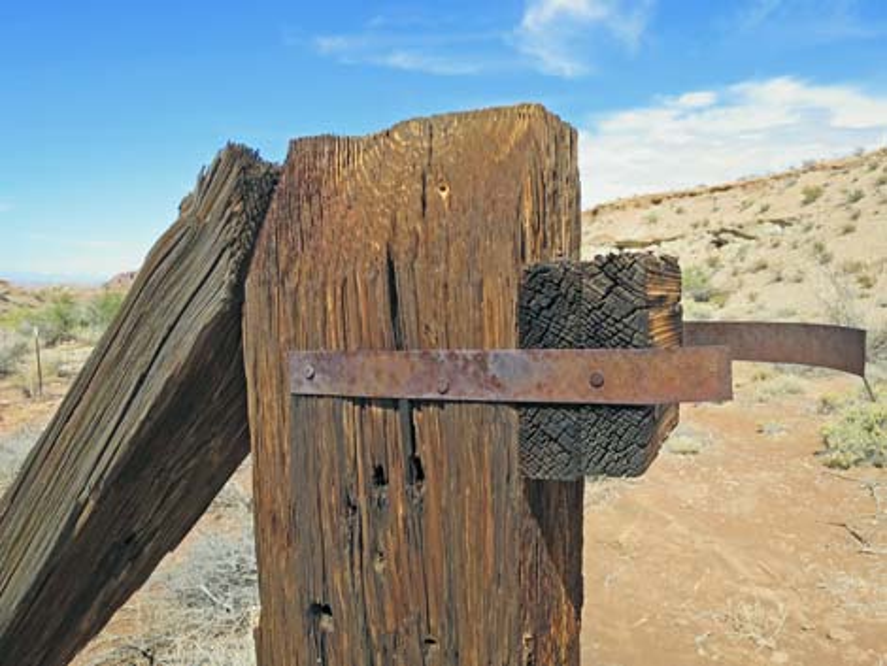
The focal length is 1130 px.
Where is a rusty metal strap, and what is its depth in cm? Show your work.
Position in the image: (519, 376)
Edges: (289, 368), (731, 380)
Size in pixels = √((731 - 289)² + (380 - 368)²) = 442 px
True size ≈ 34.3 cm
Depth = focal length × true size / size in pixels = 1130 × 34.3 / 442 = 87.7 cm
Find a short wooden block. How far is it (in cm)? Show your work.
Position in the image: (595, 325)
Edges: (578, 478), (612, 255)
Size in pixels = √((612 - 578)² + (478 - 255)²) = 226 px
True size ≈ 17.4 cm
Depth = focal length × true size / size in pixels = 1130 × 17.4 / 226 = 87.0 cm
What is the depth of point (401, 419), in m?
0.925
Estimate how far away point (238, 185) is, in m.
0.950
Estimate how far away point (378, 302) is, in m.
0.927
